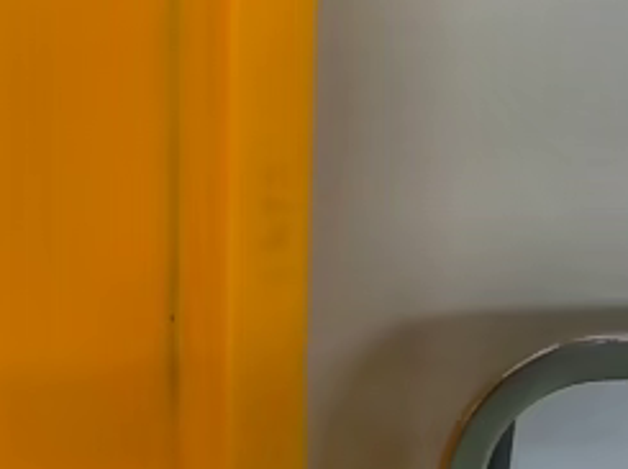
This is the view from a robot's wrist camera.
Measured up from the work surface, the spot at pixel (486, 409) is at 3 centimetres.
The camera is 25 centimetres above the work surface.
